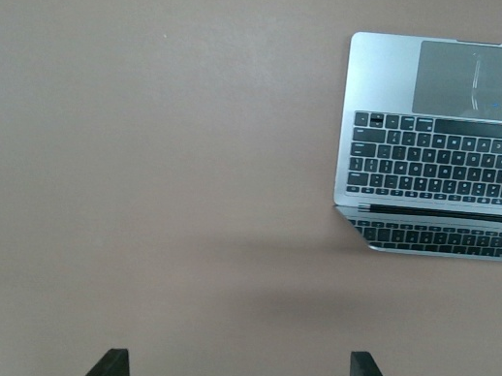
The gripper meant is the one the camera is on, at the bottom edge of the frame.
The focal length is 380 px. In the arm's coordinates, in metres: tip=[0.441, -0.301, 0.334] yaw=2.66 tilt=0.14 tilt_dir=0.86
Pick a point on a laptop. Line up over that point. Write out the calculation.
Laptop: at (451, 149)
Going straight down, the gripper lands at: (264, 206)
Gap right in the image ~ 0.234 m
Gap up in the image ~ 0.070 m
Image right, in the arm's axes = (cos(yaw), sin(yaw)) = (cos(2.66), sin(2.66)) = (-0.886, 0.463)
Image up, in the arm's axes = (-sin(yaw), cos(yaw)) = (-0.463, -0.886)
Move = gap right * image right + gap up * image up = 0.234 * (-0.886, 0.463) + 0.070 * (-0.463, -0.886) = (-0.240, 0.046) m
Goal = tip + move = (0.441, -0.301) + (-0.240, 0.046) = (0.201, -0.255) m
Distance to move = sqrt((-0.240)**2 + 0.046**2) = 0.244 m
Lined up before moving (within 0.02 m)? 0.244 >= 0.02, so no
